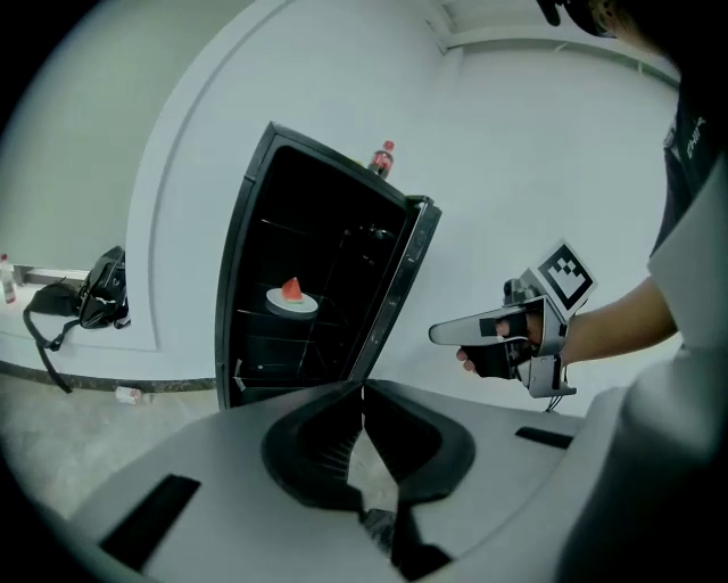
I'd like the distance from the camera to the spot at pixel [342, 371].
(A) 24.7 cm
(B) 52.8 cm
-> B
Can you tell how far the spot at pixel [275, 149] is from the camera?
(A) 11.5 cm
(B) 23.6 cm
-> B
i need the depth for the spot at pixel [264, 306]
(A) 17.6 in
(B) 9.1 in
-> A
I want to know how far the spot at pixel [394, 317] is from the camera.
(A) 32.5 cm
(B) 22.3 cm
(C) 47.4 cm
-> C
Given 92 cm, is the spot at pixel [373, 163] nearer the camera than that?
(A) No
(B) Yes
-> B
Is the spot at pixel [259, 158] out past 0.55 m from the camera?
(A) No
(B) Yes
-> A
